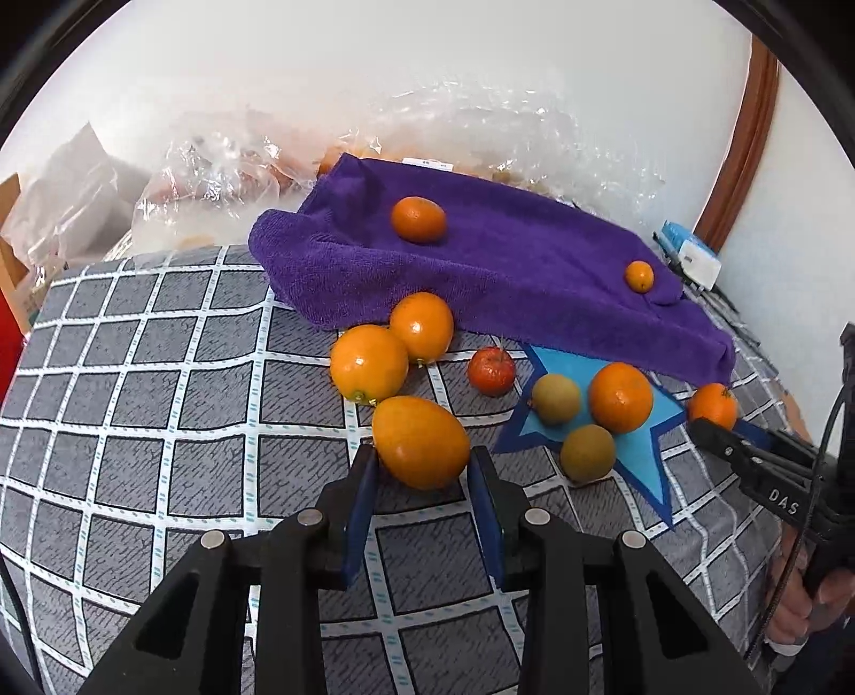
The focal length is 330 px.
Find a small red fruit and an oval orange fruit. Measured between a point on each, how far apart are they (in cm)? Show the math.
Small red fruit: at (492, 370), depth ≈ 14.6 cm
Oval orange fruit: at (421, 442), depth ≈ 10.2 cm
Difference in the image plane ≈ 3.9 cm
Depth difference = 14.6 - 10.2 = 4.4 cm
Total distance = √(difference in the image plane² + depth difference²) = √(3.9² + 4.4²) = 5.9 cm
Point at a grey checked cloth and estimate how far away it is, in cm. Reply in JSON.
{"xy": [161, 401], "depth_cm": 11.7}
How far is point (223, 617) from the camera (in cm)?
4.3
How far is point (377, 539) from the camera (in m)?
0.105
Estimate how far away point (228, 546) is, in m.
0.060
